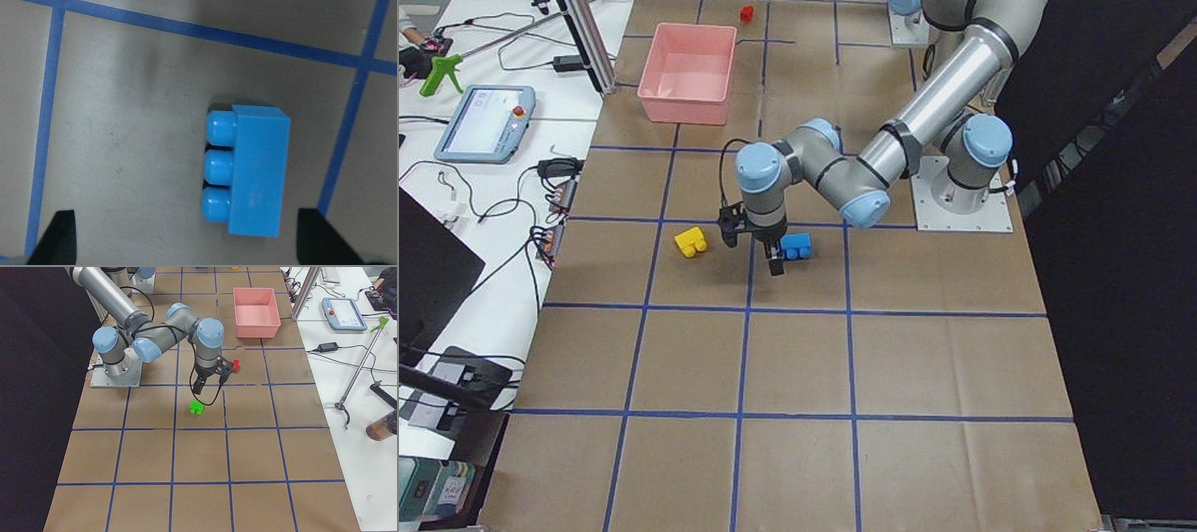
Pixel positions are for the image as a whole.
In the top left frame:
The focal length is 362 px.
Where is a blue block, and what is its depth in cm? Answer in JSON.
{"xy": [251, 169], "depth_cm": 25.1}
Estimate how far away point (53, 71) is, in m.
0.277
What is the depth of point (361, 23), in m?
0.259
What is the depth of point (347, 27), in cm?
26.0
